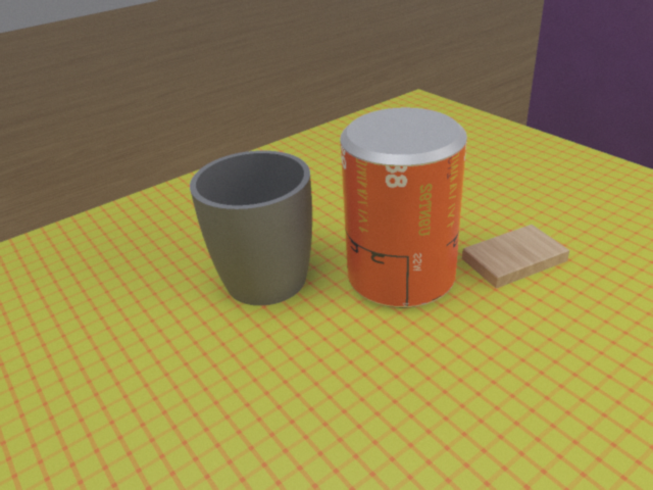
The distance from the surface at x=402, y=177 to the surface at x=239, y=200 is 13.7 cm.
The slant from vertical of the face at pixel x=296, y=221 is 2°.
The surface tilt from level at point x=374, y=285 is 90°.
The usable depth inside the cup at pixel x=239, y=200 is 7.6 cm.
